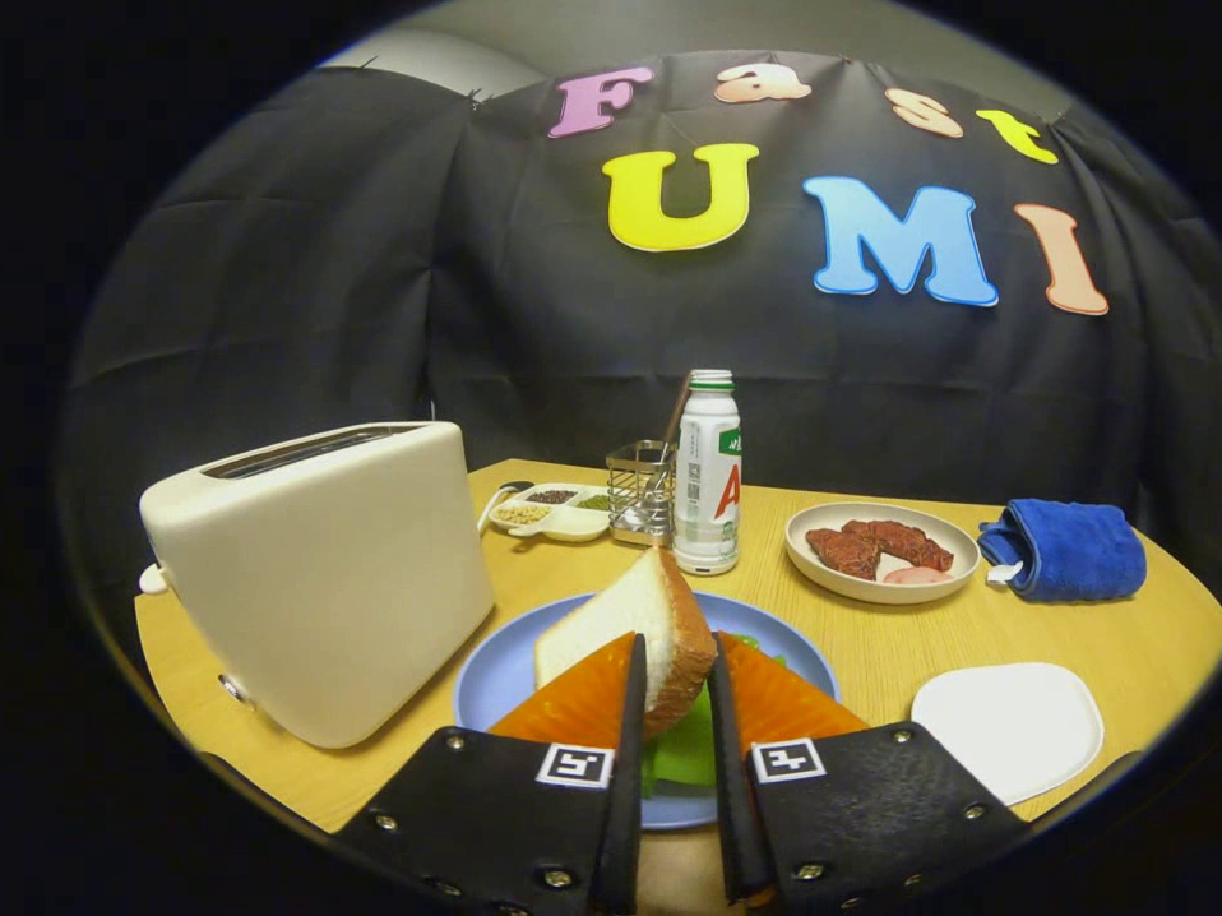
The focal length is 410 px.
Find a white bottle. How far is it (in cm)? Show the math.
Pixel: (708, 476)
Edge pixels: (676, 471), (740, 472)
Span in the image = √((740 - 676)² + (472 - 471)²) = 64 px
True span ≈ 5.6 cm
Distance from the camera = focal length × true span / span in the image = 410 × 5.6 / 64 = 35.9 cm
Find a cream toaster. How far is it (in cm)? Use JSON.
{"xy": [332, 572], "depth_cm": 13.4}
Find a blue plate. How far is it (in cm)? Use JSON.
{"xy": [504, 680], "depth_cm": 19.7}
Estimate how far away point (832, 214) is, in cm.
55.4
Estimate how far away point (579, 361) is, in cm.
73.4
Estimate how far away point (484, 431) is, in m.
0.83
